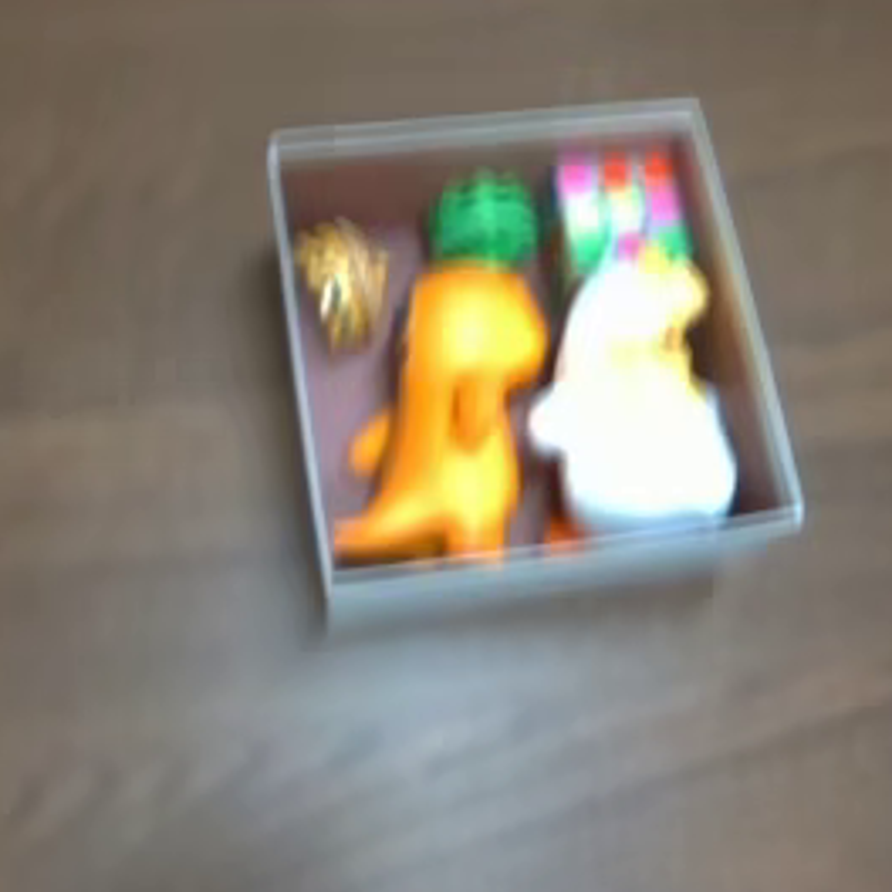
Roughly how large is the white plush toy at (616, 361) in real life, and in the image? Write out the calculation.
Physical span ≈ 11.4 cm
Edge pixels: (601, 269), (645, 528)
Span in pixels = √((645 − 601)² + (528 − 269)²) = 263 px
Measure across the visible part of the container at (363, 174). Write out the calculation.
Physical span ≈ 21.1 cm
Edge pixels: (296, 380), (755, 323)
Span in pixels = √((755 − 296)² + (380 − 323)²) = 463 px
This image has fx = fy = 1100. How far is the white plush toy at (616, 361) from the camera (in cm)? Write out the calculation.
Distance from the camera = focal length × physical span ÷ span in pixels = 1100 × 11.4 ÷ 263 = 47.7 cm
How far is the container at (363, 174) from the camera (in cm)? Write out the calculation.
Distance from the camera = focal length × physical span ÷ span in pixels = 1100 × 21.1 ÷ 463 = 50.1 cm
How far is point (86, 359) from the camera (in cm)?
51.5
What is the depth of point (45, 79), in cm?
55.6
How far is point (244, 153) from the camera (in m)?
0.56
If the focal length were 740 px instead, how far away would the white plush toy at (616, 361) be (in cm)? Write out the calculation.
Distance from the camera = focal length × physical span ÷ span in pixels = 740 × 11.4 ÷ 263 = 32.1 cm
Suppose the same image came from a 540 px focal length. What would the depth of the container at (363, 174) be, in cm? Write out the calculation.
Distance from the camera = focal length × physical span ÷ span in pixels = 540 × 21.1 ÷ 463 = 24.6 cm
